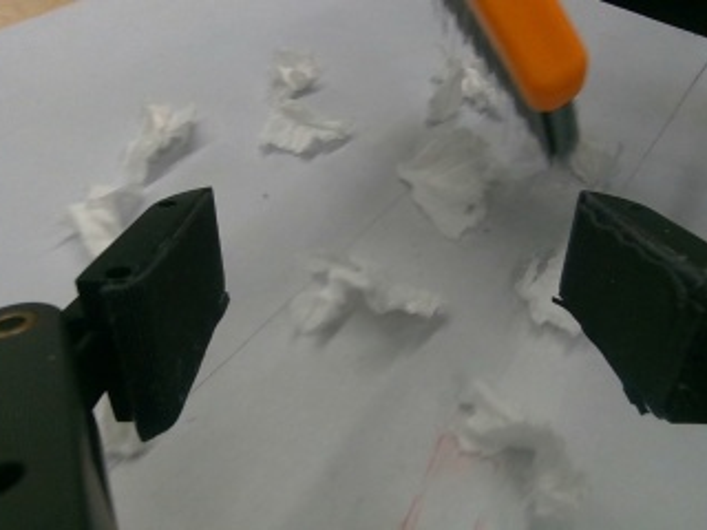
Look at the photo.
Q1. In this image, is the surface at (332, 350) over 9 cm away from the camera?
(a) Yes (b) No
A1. (a)

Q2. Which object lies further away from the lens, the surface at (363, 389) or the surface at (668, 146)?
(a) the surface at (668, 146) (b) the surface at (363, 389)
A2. (a)

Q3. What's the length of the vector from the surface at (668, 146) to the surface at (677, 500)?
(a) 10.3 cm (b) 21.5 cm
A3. (b)

